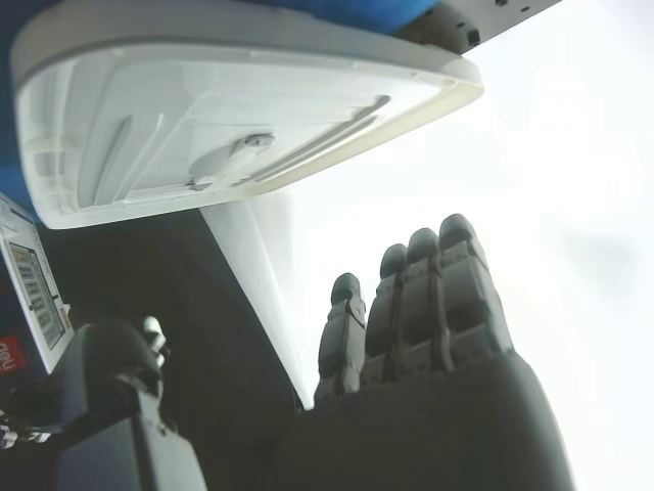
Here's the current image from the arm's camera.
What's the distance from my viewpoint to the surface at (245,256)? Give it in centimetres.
48.8 centimetres
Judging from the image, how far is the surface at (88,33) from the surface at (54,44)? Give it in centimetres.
1.1 centimetres
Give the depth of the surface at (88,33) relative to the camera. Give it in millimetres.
82 millimetres
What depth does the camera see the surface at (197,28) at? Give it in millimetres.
86 millimetres
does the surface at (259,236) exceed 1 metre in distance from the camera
no
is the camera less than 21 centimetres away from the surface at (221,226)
no
